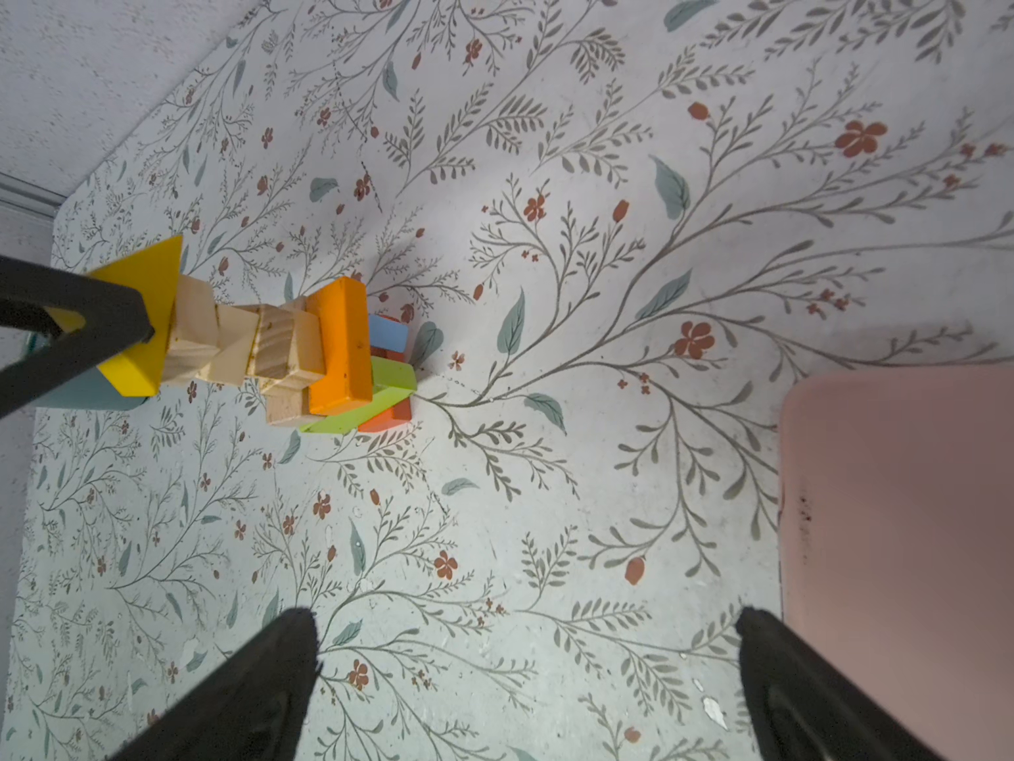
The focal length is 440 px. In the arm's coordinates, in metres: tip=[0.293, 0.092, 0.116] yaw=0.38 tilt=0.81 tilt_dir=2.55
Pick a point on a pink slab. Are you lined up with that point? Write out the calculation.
Pink slab: pixel (947, 546)
Where the gripper would land if lowered vertically: (652, 552)
Gap right in the picture ≈ 0.087 m
Gap up in the picture ≈ 0.013 m
Picture right, in the arm's axes = (cos(yaw), sin(yaw)) = (cos(0.38), sin(0.38)) = (0.929, 0.371)
Picture up, in the arm's axes = (-sin(yaw), cos(yaw)) = (-0.371, 0.929)
Move = gap right * picture right + gap up * picture up = 0.087 * (0.929, 0.371) + 0.013 * (-0.371, 0.929) = (0.076, 0.044) m
Goal = tip + move = (0.293, 0.092) + (0.076, 0.044) = (0.369, 0.136) m
Length of the move = sqrt(0.076^2 + 0.044^2) = 0.088 m
Lined up (within 0.02 m)? 0.088 >= 0.02, so no
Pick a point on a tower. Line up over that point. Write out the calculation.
Tower: pixel (284, 349)
Where the gripper would land if lowered vertically: (652, 552)
Gap right in the picture ≈ -0.139 m
Gap up in the picture ≈ 0.081 m
Picture right, in the arm's axes = (cos(yaw), sin(yaw)) = (cos(0.38), sin(0.38)) = (0.929, 0.371)
Picture up, in the arm's axes = (-sin(yaw), cos(yaw)) = (-0.371, 0.929)
Move = gap right * picture right + gap up * picture up = -0.139 * (0.929, 0.371) + 0.081 * (-0.371, 0.929) = (-0.159, 0.024) m
Goal = tip + move = (0.293, 0.092) + (-0.159, 0.024) = (0.134, 0.116) m
Length of the move = sqrt((-0.159)^2 + 0.024^2) = 0.161 m
Lined up before moving (within 0.02 m)? 0.161 >= 0.02, so no
